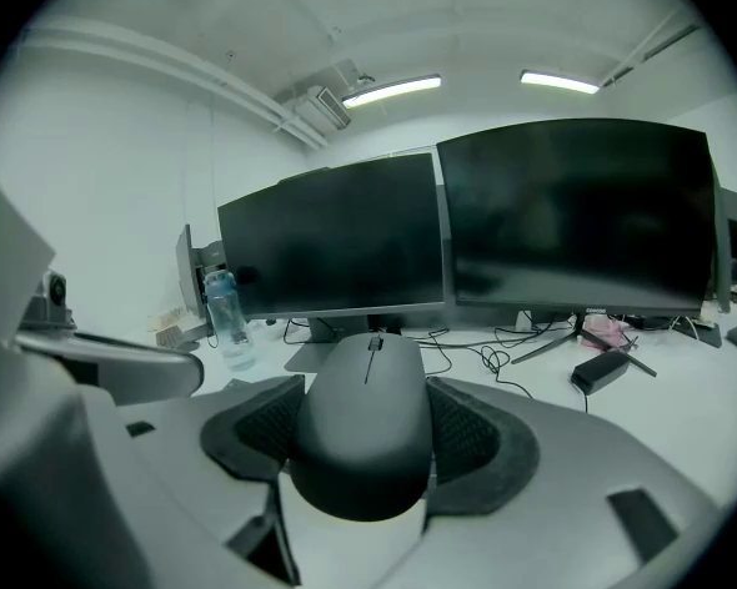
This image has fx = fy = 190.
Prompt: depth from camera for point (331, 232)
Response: 37.9 cm.

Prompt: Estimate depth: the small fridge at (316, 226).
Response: Not in the image.

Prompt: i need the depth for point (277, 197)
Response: 37.1 cm.

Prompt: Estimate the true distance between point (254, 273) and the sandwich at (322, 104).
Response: No sandwich in this image.

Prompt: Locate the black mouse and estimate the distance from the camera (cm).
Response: (362, 414), 7.2 cm

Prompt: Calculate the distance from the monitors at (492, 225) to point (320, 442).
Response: 41.6 cm.

